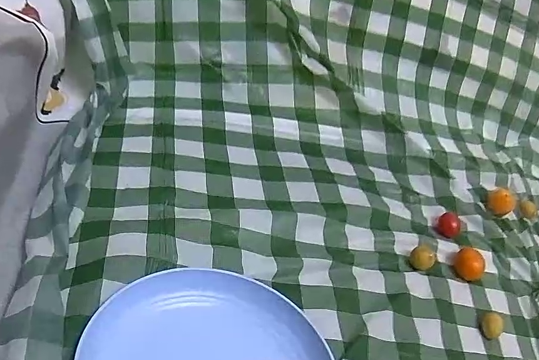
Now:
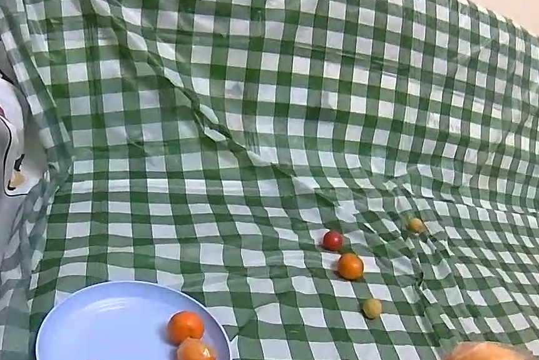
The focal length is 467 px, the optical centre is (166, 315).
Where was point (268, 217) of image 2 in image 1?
[375, 182]
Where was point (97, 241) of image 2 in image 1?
[160, 197]
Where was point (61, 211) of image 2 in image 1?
[110, 149]
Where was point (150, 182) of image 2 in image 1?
[229, 116]
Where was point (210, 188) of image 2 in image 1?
[303, 132]
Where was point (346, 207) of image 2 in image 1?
[460, 179]
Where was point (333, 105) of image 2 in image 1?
[453, 52]
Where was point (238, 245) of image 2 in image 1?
[343, 219]
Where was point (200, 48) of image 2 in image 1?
out of view
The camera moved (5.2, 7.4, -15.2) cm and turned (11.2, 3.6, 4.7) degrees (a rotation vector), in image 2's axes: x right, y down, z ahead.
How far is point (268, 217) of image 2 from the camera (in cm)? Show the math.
In image 1: (375, 182)
Lens distortion: too large to triangulate
Depth ~ 69.3 cm
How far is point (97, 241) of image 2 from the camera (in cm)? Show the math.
In image 1: (160, 197)
Lens distortion: small
With the camera's turn undone = (160, 197) rotated by (-11.2, -3.6, -4.7) degrees = (125, 292)
Parallax in y = 292 - 241 = 51 px
Pixels from centre = 292 - 315 = -23 px
Depth = (focal length * move down - pixels from centre * move ahead) / parallax = (467 * 7.4 - (-23) * (-15.2)) / 51 = (3455.8 - 349.6) / 51 = 3106.2 / 51 = 60.9 cm
